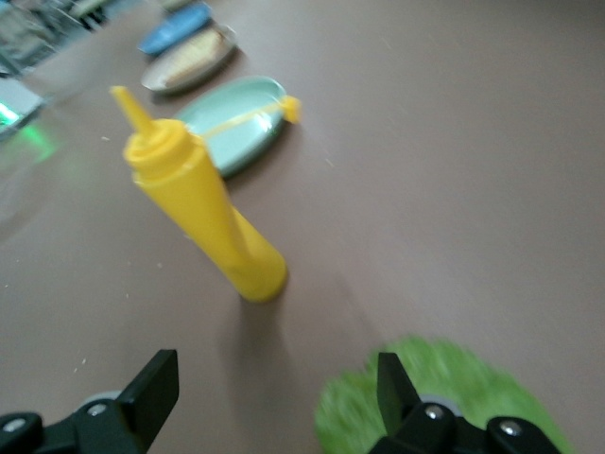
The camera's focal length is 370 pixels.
Along where the gripper points, the separation between its tips and the mint-green plate at (244, 146) is 29.3 cm.
I need to move sideways to line up with the mint-green plate at (244, 146), and the move is 5.9 cm to the left.
The distance from the fingertips to the yellow squeeze bottle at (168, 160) is 12.0 cm.
